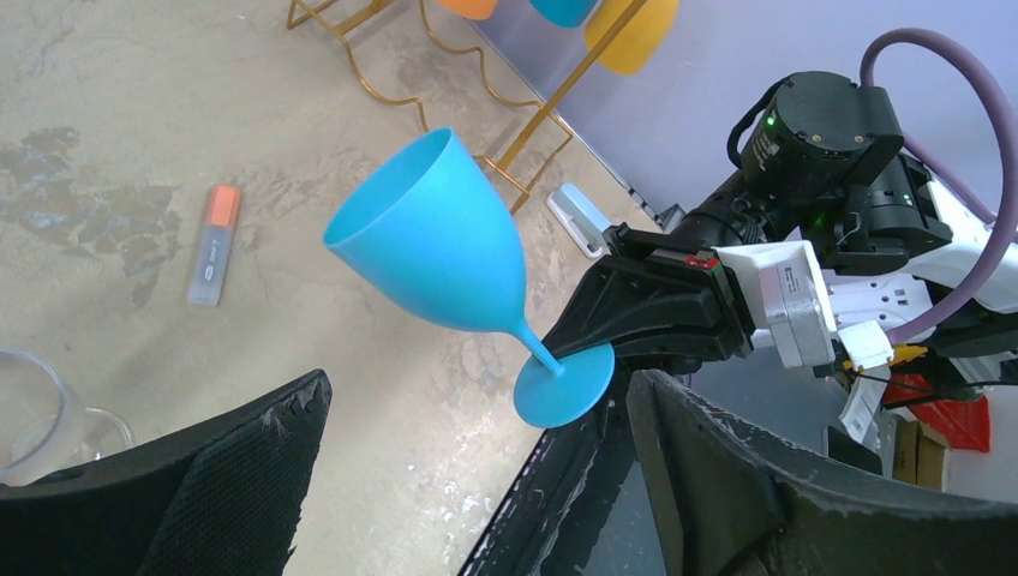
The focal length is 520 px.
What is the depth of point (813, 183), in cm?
29.2
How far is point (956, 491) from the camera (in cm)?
227.7
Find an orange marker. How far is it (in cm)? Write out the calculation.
Pixel: (223, 203)
Edge pixels: (202, 304), (229, 186)
Size in the image = √((229 - 202)² + (304 - 186)²) = 121 px
Real size ≈ 11.4 cm
Distance = focal length × real size / size in the image = 520 × 11.4 / 121 = 49.0 cm
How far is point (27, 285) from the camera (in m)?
0.391
